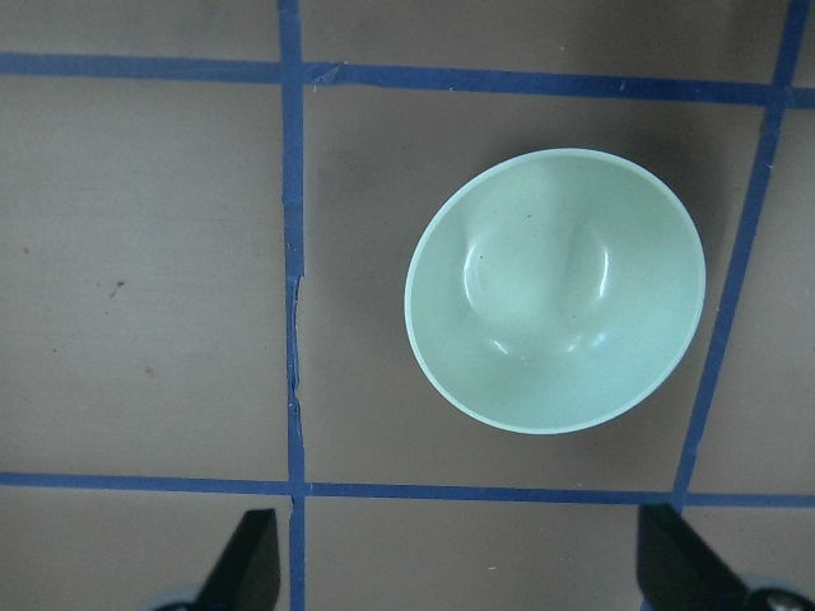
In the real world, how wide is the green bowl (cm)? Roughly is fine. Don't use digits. Thirteen centimetres.
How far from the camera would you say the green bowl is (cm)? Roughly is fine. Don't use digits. Thirty-one centimetres.
